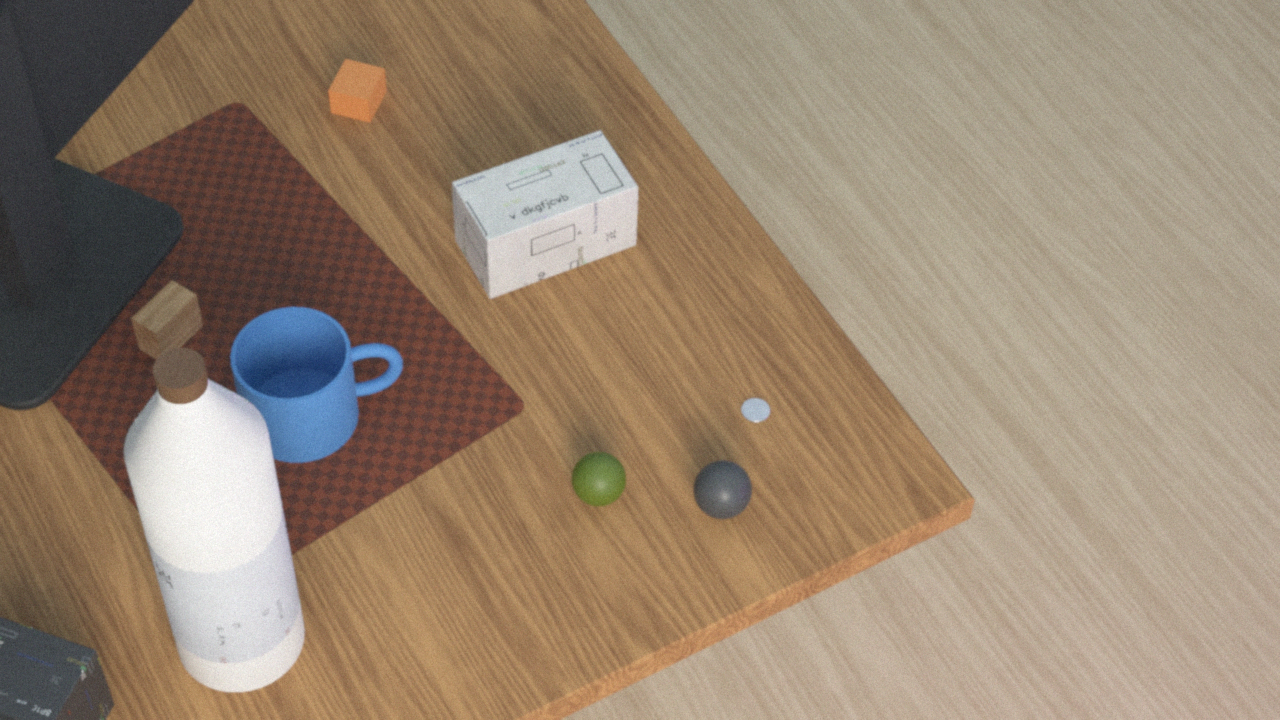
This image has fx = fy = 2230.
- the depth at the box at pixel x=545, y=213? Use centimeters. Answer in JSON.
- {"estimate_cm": 170}
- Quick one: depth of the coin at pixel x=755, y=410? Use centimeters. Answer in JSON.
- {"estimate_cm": 168}
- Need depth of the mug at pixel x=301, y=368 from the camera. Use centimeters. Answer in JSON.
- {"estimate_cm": 169}
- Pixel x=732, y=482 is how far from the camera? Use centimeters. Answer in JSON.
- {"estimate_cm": 159}
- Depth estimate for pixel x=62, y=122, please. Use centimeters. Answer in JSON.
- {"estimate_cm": 170}
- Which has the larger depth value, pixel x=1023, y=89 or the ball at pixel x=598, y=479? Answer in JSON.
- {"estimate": "pixel x=1023, y=89"}
